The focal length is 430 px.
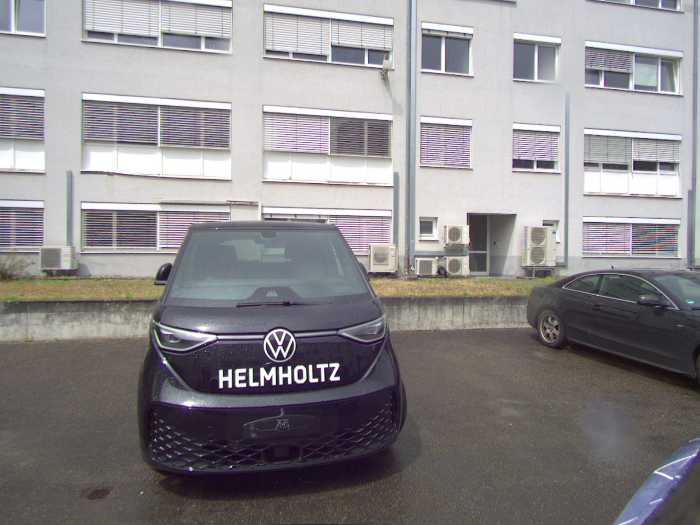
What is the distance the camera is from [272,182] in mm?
13429

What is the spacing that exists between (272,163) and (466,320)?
780 cm

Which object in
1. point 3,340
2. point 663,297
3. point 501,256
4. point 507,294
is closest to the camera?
point 663,297

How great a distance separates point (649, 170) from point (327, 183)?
12.3m

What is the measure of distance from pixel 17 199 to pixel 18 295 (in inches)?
217

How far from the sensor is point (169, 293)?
3.18 m

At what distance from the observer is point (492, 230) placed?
1712 centimetres

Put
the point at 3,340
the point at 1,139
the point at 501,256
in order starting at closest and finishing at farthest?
the point at 3,340 < the point at 1,139 < the point at 501,256

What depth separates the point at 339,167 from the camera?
1413cm

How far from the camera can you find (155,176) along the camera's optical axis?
12.5m

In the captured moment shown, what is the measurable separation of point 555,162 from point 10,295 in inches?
653

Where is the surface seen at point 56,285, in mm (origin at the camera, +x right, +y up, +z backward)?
(-6883, -517, -9728)

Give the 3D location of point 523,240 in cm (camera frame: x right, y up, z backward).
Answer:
(602, 75, -1560)

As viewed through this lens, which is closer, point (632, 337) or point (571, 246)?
point (632, 337)

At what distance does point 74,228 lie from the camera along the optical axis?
39.5ft

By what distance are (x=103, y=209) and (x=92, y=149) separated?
5.66 ft

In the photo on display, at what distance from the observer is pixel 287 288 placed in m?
3.29

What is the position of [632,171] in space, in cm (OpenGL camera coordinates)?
(1043, 326, -1685)

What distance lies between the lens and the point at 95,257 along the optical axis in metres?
12.2

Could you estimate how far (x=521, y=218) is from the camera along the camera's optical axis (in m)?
15.6

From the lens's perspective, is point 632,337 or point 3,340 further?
point 3,340

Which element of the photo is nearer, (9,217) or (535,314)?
(535,314)

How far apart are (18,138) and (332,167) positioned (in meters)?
9.22
